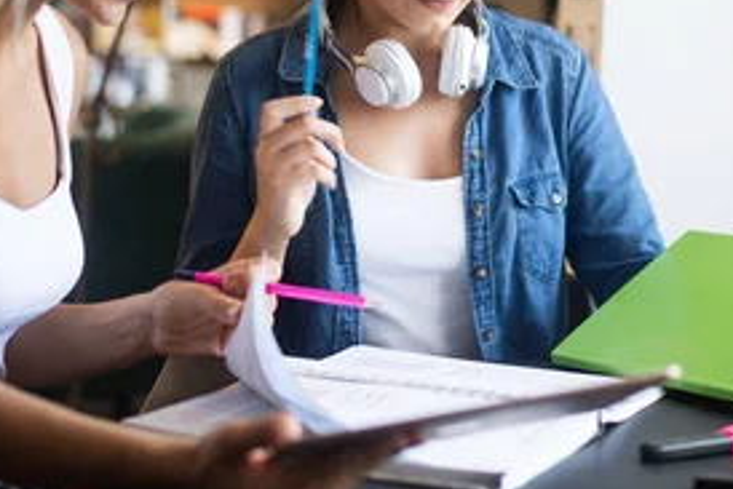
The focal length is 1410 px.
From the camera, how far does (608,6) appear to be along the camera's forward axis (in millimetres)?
2265

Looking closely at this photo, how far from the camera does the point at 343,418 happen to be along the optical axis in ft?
3.59

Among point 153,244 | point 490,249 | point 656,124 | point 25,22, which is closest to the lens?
point 25,22

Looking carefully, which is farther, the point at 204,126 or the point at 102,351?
the point at 204,126

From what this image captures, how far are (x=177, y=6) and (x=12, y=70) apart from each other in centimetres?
737

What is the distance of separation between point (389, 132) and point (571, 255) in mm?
306

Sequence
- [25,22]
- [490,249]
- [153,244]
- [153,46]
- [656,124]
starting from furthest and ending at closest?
1. [153,46]
2. [153,244]
3. [656,124]
4. [490,249]
5. [25,22]

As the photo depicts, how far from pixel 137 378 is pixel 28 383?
2.59 metres

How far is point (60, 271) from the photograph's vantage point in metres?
1.29

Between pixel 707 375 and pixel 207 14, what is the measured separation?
7476 millimetres

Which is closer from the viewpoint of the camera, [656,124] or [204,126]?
[204,126]

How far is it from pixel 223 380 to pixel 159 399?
9 cm

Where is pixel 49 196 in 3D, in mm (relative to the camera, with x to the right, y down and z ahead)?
(-287, -44, 1285)

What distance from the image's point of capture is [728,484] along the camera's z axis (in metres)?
0.99

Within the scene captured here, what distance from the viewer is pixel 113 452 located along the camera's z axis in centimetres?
92

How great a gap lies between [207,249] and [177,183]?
2.21 meters

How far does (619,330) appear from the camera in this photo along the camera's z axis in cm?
137

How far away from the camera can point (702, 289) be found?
1.42 meters

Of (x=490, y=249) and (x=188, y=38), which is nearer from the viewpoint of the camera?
(x=490, y=249)

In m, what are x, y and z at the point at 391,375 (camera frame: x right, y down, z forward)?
(0.02, 0.12, 1.27)

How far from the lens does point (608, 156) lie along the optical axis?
1.81 meters

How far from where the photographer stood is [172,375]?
5.01ft

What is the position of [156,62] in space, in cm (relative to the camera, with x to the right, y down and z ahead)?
(-123, -107, 824)
